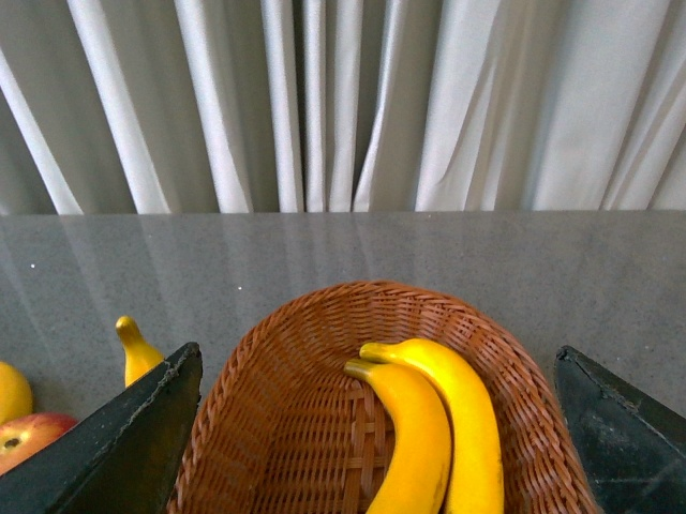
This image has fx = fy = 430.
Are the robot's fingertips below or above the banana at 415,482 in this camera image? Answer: above
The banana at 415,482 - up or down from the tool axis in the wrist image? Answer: down
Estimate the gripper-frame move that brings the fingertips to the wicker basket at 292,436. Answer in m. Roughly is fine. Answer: 0.05 m to the left, 0.22 m down, 0.14 m forward
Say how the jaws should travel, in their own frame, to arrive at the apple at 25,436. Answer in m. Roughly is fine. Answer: 0.22 m to the left, 0.17 m down, 0.11 m forward
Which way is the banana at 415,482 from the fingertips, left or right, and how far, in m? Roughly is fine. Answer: 0.04 m to the right
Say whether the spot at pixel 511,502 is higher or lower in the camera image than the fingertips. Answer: lower
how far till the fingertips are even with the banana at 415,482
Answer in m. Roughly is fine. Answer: 0.08 m
